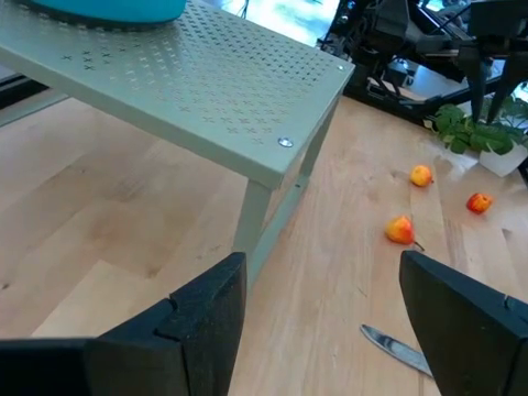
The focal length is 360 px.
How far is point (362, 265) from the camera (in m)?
0.37
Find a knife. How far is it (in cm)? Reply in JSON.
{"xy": [407, 355], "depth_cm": 30.3}
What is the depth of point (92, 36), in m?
0.24
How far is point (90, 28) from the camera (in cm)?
24.9
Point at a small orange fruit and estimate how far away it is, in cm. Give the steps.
Location: (399, 227)
Edge pixels: (385, 230), (413, 230)
Size in the image = 413 - 385 = 28 px
Real size: about 3.1 cm
Distance = focal length * real size / size in the image = 360 * 3.1 / 28 = 39.9 cm
